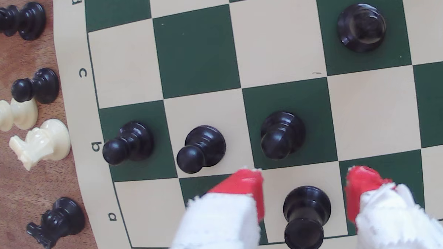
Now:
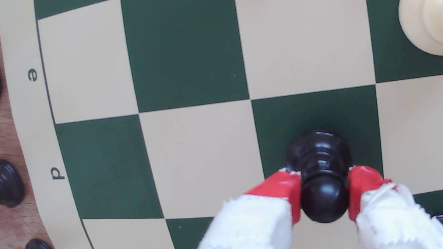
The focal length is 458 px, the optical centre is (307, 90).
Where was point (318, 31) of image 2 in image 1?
out of view
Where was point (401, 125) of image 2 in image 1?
out of view
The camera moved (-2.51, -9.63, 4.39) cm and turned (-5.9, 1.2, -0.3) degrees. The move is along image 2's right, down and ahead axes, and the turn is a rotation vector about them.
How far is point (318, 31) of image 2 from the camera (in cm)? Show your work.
In image 1: out of view, so can't triangulate
Depth ≈ 12.9 cm
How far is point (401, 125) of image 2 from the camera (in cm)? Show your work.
In image 1: out of view, so can't triangulate
Depth ≈ 13.5 cm
